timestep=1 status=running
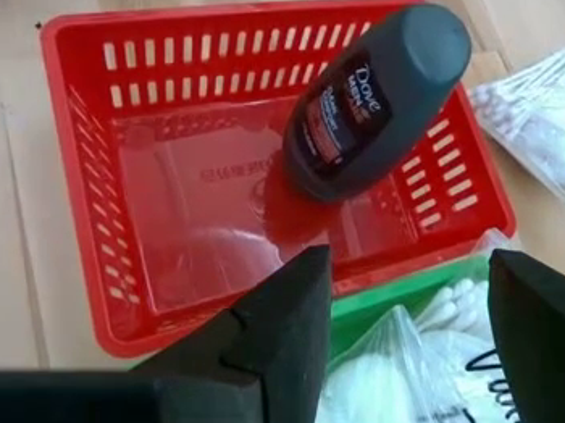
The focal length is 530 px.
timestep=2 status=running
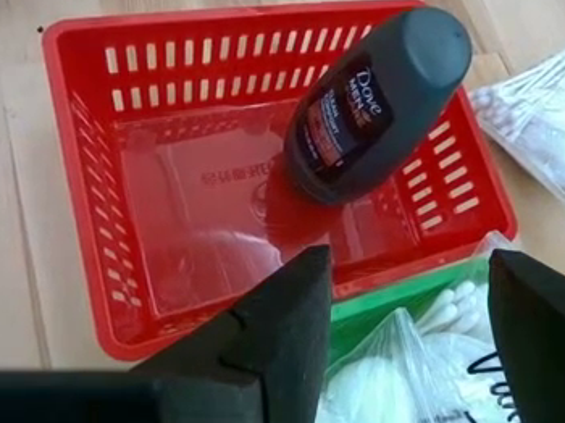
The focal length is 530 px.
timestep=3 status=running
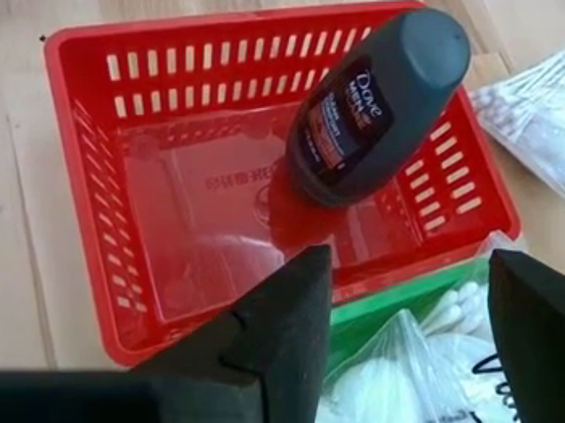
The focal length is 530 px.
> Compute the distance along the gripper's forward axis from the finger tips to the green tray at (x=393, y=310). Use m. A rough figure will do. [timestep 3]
0.06 meters
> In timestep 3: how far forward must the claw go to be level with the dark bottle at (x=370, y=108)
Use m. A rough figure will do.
0.07 meters
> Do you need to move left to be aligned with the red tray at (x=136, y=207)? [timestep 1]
yes
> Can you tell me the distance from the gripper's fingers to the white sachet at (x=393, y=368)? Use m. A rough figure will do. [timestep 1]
0.08 meters
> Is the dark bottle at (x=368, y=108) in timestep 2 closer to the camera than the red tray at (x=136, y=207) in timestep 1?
yes
